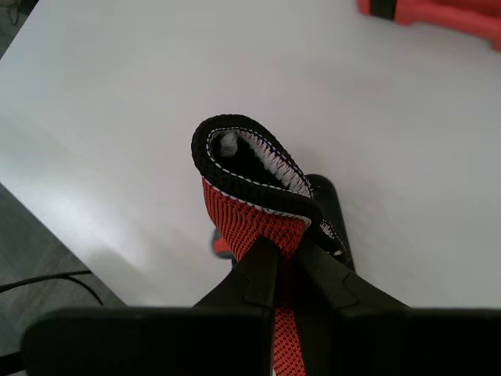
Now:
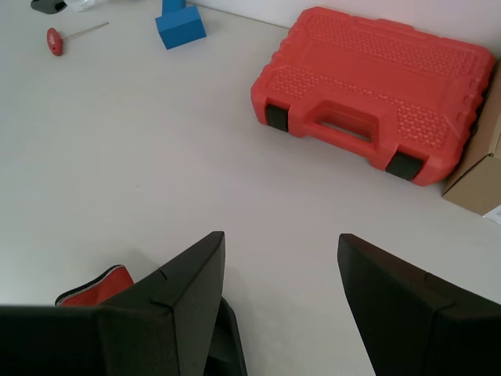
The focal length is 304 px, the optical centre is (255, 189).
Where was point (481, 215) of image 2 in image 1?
out of view
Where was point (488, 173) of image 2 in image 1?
out of view
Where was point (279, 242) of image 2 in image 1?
[381, 135]
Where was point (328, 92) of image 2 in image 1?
out of view
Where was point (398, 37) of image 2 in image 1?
out of view
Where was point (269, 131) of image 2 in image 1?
[371, 22]
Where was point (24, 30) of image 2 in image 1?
out of view
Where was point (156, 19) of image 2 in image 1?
out of view
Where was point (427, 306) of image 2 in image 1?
on the gripper
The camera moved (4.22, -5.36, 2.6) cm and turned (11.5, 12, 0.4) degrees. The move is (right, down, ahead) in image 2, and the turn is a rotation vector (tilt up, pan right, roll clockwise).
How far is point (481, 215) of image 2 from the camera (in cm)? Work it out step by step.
Same point in image 1: out of view, so can't triangulate
Depth ≈ 34.9 cm
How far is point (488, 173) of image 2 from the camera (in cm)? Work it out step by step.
Same point in image 1: out of view, so can't triangulate
Depth ≈ 29.6 cm
